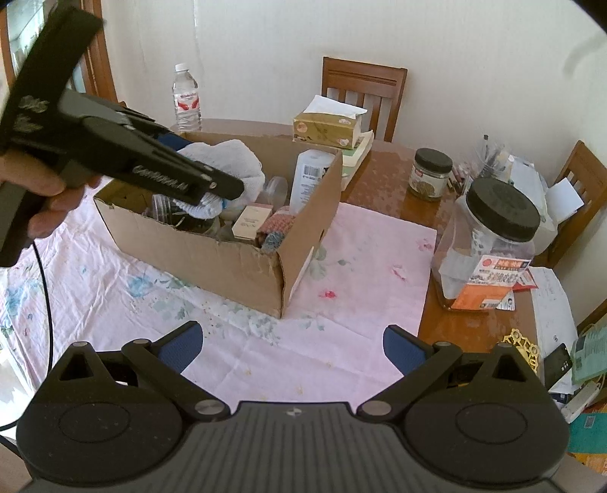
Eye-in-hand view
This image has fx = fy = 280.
Tell me how far into the scene the cardboard box located at 235,262 sits, measured from the camera. [cm]
Answer: 25.7 centimetres
Estimate how far from the lens point 441,324 is. [cm]
Answer: 29.8 centimetres
What's the spatial distance between point 168,398 and the cardboard box located at 235,262, in cm?
Answer: 20.2 centimetres
Point 115,333 closer than point 168,398? Write 1 for yes and 0 for no.
Answer: 0
